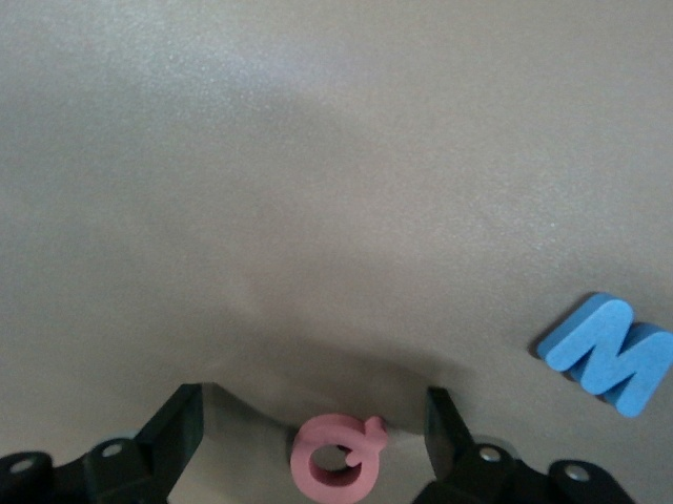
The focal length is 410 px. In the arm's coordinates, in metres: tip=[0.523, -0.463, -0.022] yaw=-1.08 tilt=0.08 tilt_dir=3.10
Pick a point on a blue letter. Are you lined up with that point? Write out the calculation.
Blue letter: pixel (620, 361)
Where the gripper would land: (314, 410)
Offset right in the image ~ 0.104 m
Offset up in the image ~ 0.029 m
Image right, in the arm's axes = (cos(yaw), sin(yaw)) = (cos(-1.08), sin(-1.08)) = (0.471, -0.882)
Image up, in the arm's axes = (-sin(yaw), cos(yaw)) = (0.882, 0.471)
Move = offset right * image right + offset up * image up = 0.104 * (0.471, -0.882) + 0.029 * (0.882, 0.471) = (0.075, -0.078) m
New position = tip + move = (0.523, -0.463) + (0.075, -0.078) = (0.598, -0.541) m
Distance to move = sqrt(0.075**2 + (-0.078)**2) = 0.108 m
Lined up (within 0.02 m)? 0.108 >= 0.02, so no
